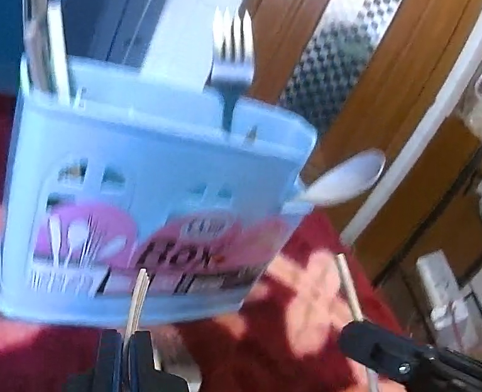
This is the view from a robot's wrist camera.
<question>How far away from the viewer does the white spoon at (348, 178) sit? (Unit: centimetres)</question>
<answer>25.9 centimeters</answer>
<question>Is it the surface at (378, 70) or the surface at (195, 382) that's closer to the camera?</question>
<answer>The surface at (195, 382)</answer>
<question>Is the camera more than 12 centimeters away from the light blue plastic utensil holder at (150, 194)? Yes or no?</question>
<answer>Yes</answer>
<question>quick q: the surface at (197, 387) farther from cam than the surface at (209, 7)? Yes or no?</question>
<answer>No</answer>
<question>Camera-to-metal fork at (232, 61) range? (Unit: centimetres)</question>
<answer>23.3 centimeters</answer>
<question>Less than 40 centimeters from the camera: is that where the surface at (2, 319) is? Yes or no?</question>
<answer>Yes</answer>
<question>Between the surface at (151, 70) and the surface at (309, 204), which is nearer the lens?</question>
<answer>The surface at (309, 204)</answer>
